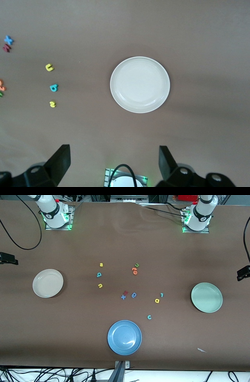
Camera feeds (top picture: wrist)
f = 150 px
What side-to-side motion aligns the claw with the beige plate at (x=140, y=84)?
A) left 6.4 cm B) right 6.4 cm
B

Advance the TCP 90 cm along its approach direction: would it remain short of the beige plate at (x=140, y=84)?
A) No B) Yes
A

